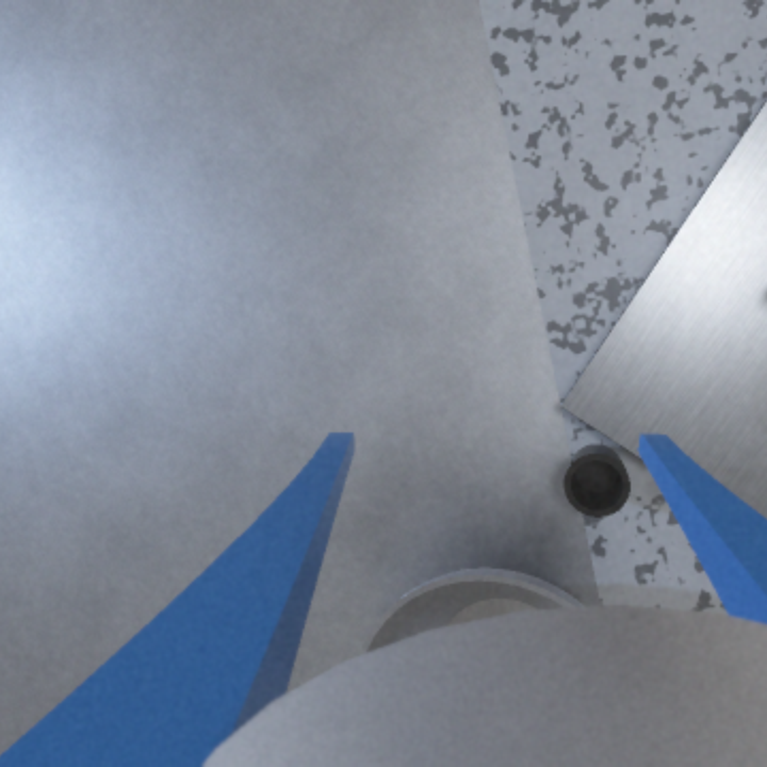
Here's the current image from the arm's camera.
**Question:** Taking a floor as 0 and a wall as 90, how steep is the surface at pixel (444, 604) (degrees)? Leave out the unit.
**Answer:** 46

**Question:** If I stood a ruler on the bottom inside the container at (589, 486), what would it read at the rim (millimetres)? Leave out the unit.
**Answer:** 32

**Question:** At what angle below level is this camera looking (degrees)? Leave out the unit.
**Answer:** 71

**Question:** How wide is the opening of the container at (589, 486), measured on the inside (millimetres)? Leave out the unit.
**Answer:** 27

